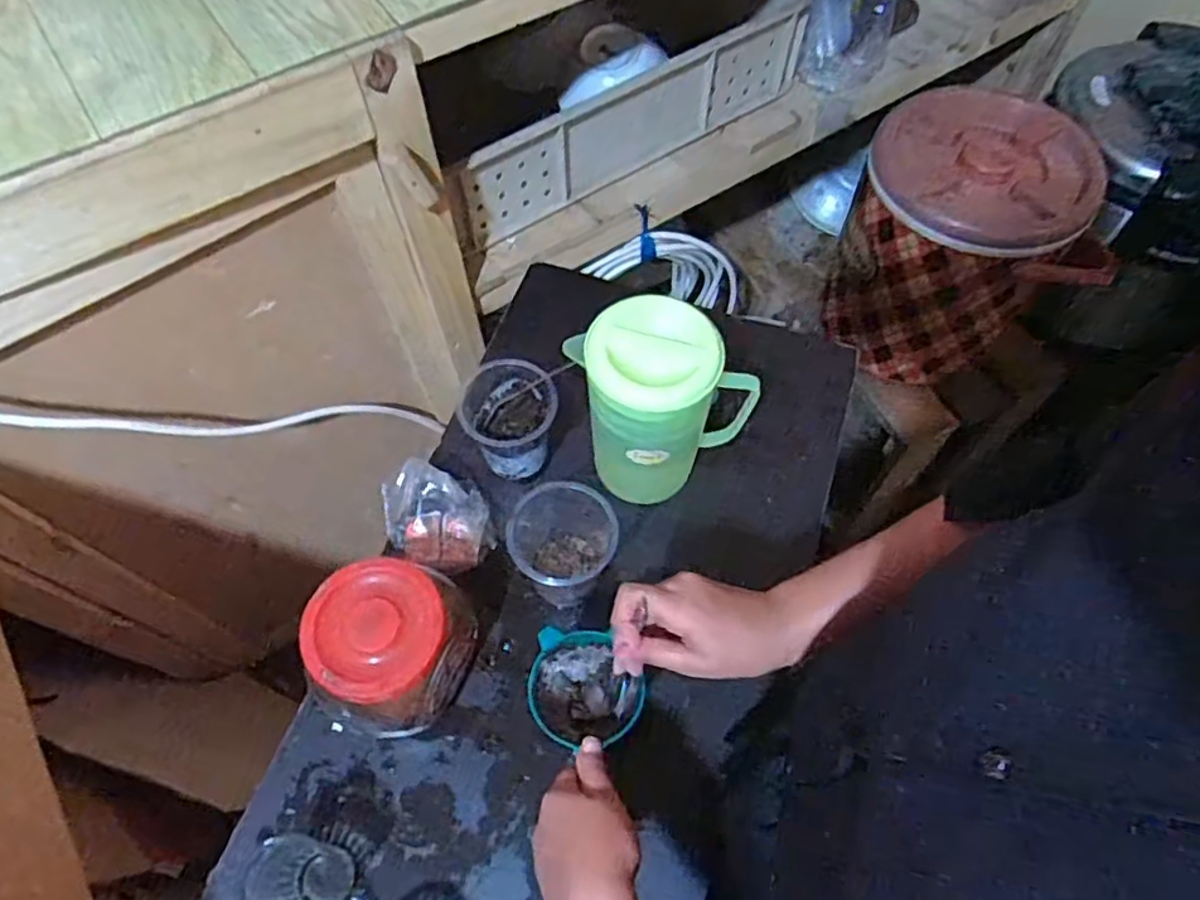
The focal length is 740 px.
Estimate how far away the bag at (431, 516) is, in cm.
69.9
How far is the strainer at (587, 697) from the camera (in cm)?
55.9
